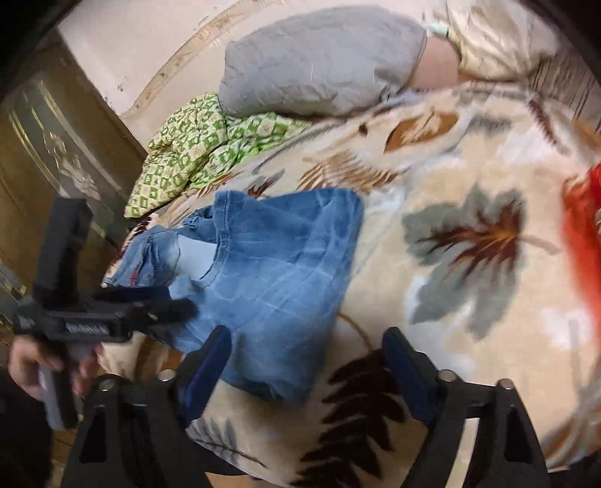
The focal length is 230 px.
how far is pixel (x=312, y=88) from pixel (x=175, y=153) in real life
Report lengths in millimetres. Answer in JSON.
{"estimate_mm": 514}

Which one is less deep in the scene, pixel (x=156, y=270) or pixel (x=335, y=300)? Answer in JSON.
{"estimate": "pixel (x=335, y=300)"}

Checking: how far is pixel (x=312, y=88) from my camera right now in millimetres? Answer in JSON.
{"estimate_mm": 397}

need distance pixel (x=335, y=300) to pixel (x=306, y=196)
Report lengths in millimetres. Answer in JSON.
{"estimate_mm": 101}

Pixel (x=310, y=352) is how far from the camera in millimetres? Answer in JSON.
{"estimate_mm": 149}

